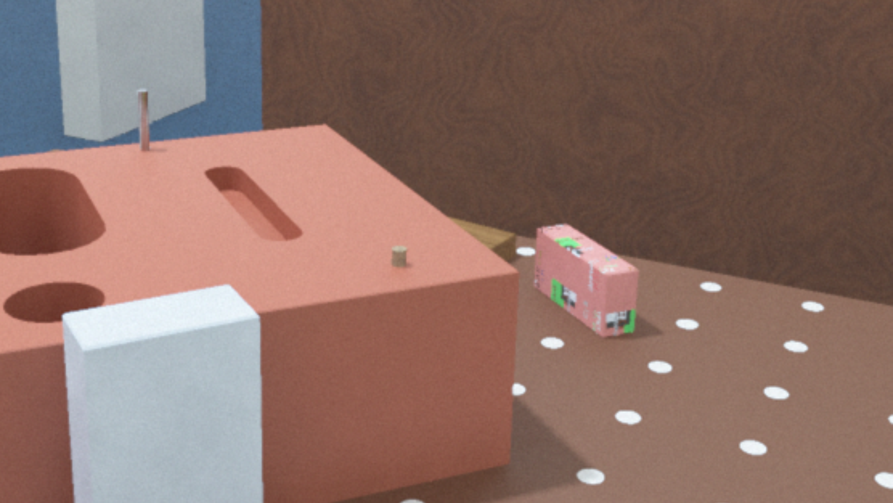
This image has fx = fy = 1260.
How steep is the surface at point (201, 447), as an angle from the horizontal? 90 degrees
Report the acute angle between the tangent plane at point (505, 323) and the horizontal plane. 90 degrees
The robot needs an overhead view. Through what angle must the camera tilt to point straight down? 68 degrees
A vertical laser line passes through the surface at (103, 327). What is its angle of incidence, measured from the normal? 0 degrees
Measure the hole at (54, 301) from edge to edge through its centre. 3.3 centimeters
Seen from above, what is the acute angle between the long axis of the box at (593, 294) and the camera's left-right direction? 64 degrees
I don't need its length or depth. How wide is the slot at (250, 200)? 1.8 centimeters
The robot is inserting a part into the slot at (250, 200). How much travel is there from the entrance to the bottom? 1.1 centimeters
